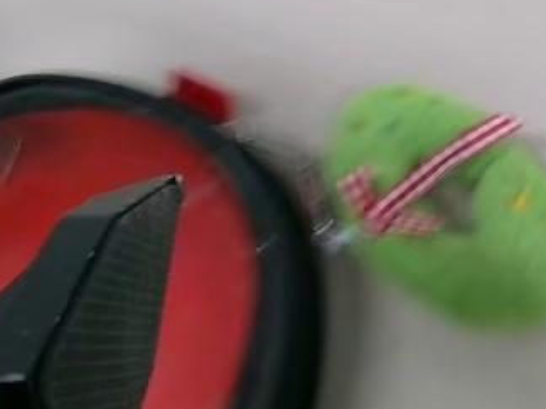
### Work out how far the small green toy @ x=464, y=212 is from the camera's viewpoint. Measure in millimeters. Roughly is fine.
186

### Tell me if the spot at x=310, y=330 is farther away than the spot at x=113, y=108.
nope

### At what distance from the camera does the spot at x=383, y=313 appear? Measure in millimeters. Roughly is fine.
188

